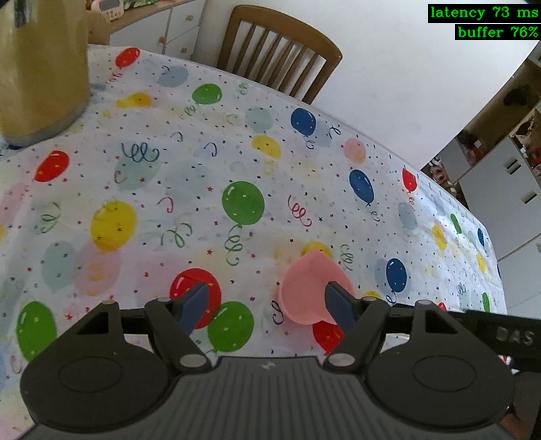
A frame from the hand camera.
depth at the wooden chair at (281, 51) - 0.824 m
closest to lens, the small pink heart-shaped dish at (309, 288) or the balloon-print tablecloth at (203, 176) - The small pink heart-shaped dish
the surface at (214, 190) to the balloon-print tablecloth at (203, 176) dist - 0.020 m
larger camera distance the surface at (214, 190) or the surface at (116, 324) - The surface at (214, 190)
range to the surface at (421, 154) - 1.112 m
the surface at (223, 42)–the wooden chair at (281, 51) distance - 0.236 m
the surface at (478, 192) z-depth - 1.796 m
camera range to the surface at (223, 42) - 0.813 m
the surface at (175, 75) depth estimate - 0.306 m
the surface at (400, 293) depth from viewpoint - 0.271 m
